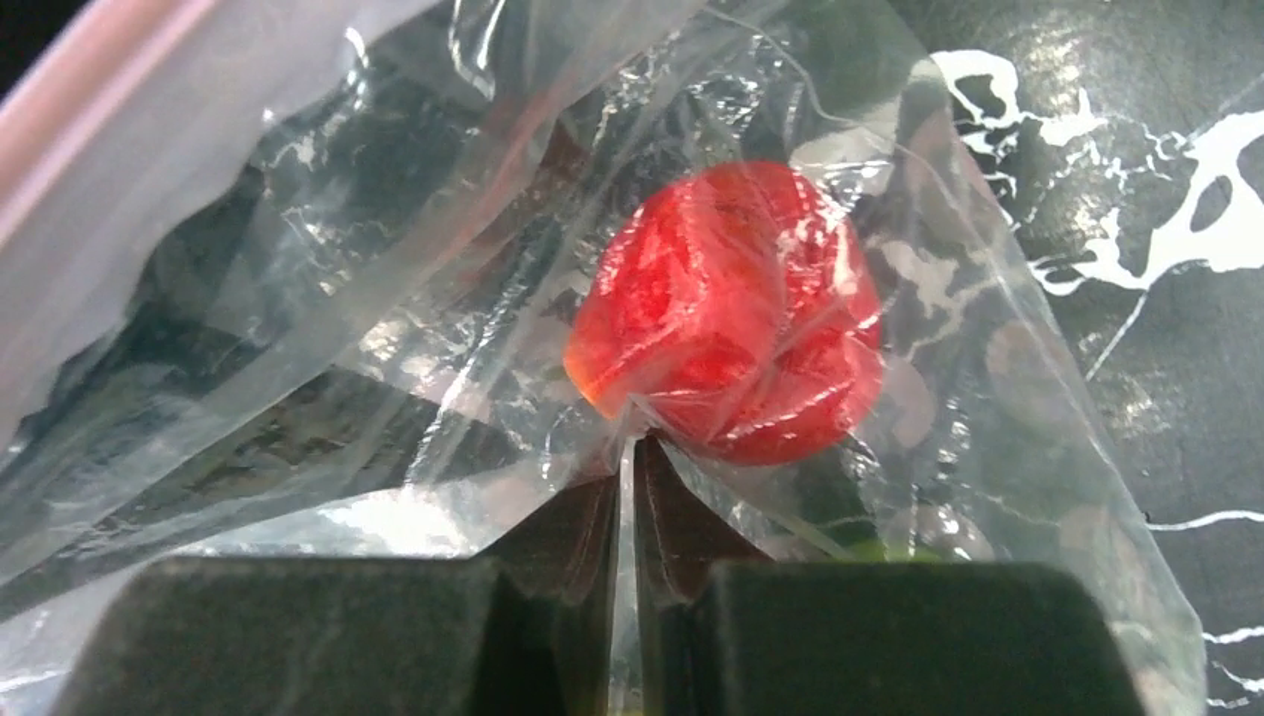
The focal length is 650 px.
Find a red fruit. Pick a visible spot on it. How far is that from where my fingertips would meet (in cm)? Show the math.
Where the fingertips would meet: at (624, 447), depth ≈ 14.9 cm
Red fruit: at (726, 334), depth ≈ 12.5 cm
Ahead = object depth - fingertip depth = 12.5 - 14.9 = -2.4 cm
Right of the fingertips ≈ 2.0 cm
Down from the fingertips ≈ -2.5 cm
Distance = √(ahead² + right² + down²) = √((-2.4)² + 2.0² + (-2.5)²) = 4.0 cm
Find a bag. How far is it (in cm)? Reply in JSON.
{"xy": [722, 234], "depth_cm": 12.7}
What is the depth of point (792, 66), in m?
0.14
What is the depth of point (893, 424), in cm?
15.0
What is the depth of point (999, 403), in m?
0.14
